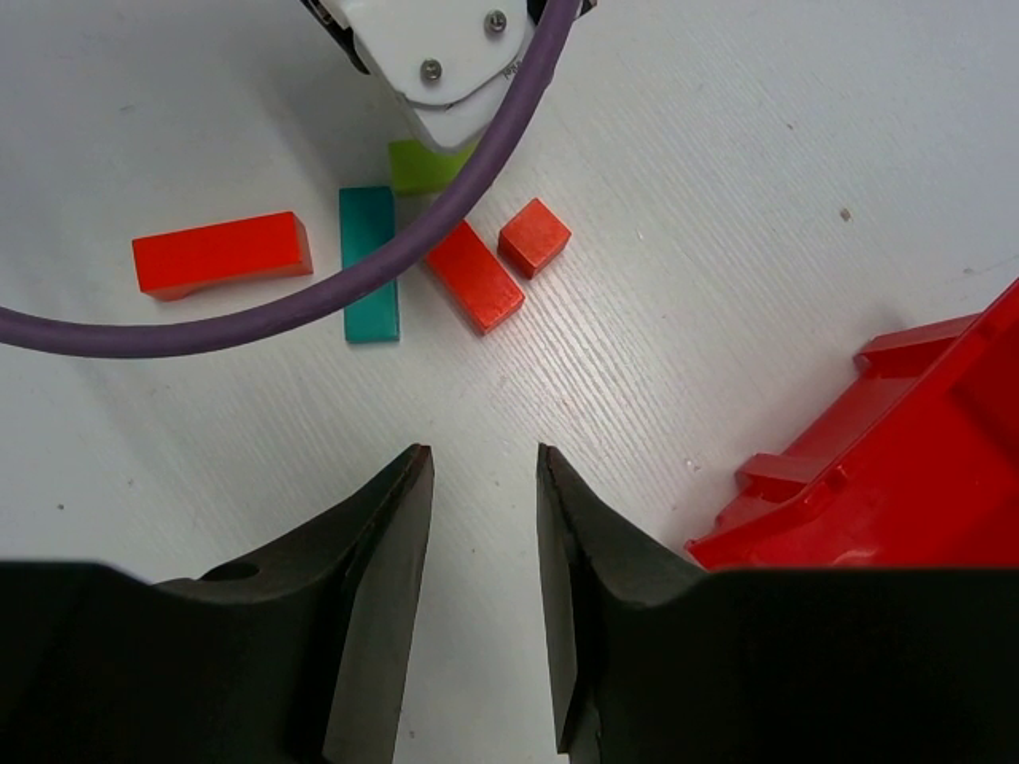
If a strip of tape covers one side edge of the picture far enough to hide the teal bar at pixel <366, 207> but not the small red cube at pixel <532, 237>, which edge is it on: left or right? left
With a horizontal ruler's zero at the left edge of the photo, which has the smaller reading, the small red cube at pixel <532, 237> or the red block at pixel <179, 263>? the red block
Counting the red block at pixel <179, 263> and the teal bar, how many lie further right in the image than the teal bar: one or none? none
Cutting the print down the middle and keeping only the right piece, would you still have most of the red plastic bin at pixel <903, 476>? yes
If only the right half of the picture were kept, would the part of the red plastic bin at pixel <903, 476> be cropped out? no
